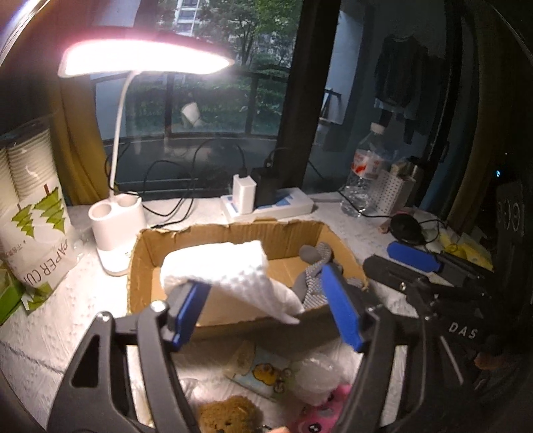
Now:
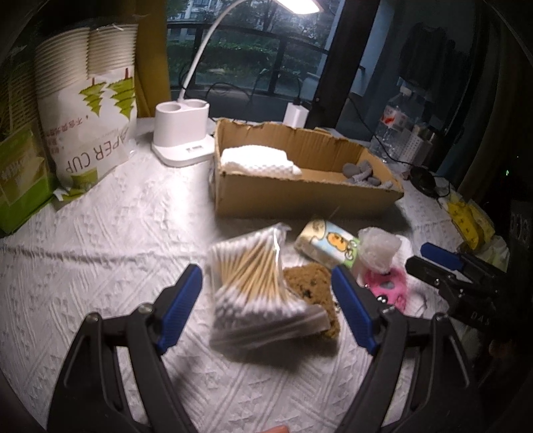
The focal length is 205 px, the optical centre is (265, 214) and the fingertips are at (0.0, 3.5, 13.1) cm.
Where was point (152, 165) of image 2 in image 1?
[96, 273]
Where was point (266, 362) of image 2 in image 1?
out of view
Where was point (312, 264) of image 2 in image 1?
[235, 399]
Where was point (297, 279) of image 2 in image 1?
[212, 419]
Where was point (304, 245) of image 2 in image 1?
[230, 377]
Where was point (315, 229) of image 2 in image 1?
[240, 364]
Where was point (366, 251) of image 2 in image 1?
[297, 388]
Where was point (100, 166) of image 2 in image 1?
[50, 279]
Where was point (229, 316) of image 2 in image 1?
out of view
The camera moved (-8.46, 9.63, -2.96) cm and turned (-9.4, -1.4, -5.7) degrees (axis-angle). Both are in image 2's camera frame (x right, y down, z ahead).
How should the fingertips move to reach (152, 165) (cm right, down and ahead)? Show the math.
Same point in image 1: (96, 273)
Lens distortion: too large to triangulate
Depth by eye ≈ 25.8 cm
Right of the camera ≈ -16.4 cm
Down from the camera ≈ -7.1 cm
From the fingertips = (right, down, depth) - fingertips = (-16.4, -7.1, 25.8) - (0.0, 3.5, 13.1) = (-16.4, -10.6, 12.7) cm
Would closing now pinch that exact spot? no
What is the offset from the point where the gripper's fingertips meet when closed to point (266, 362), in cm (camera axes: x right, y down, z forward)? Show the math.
Same point in image 1: out of view, so can't triangulate
Depth by eye ≈ 12.8 cm
Right of the camera ≈ 0.1 cm
Down from the camera ≈ 11.5 cm
From the fingertips = (right, down, depth) - fingertips = (0.1, 11.5, 12.8) - (0.0, 3.5, 13.1) = (0.1, 8.0, -0.3) cm
Would closing now pinch that exact spot? no
